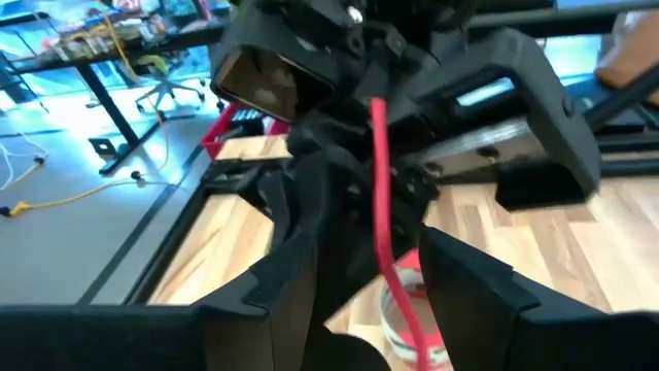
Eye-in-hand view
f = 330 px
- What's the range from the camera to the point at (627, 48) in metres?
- 1.010 m
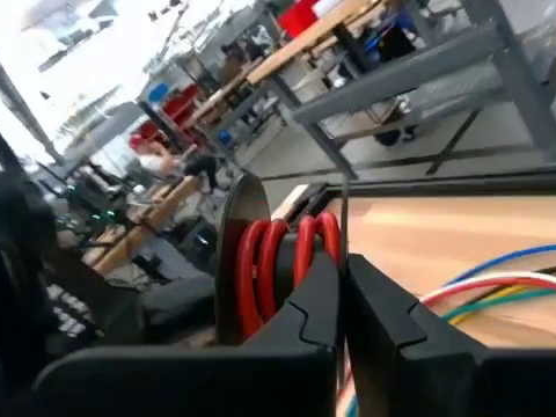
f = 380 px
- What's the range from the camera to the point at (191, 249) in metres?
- 2.535 m
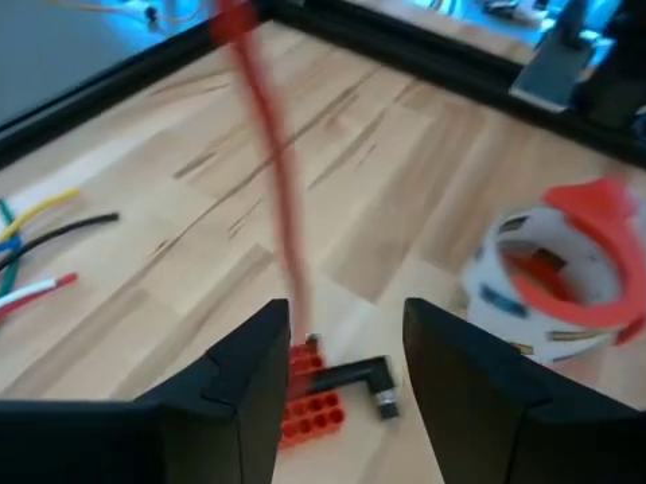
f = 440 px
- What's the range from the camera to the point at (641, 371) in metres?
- 0.268 m
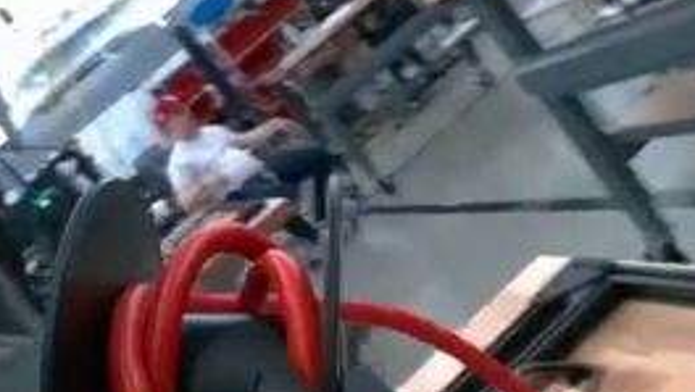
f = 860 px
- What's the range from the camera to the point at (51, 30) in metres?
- 5.162 m
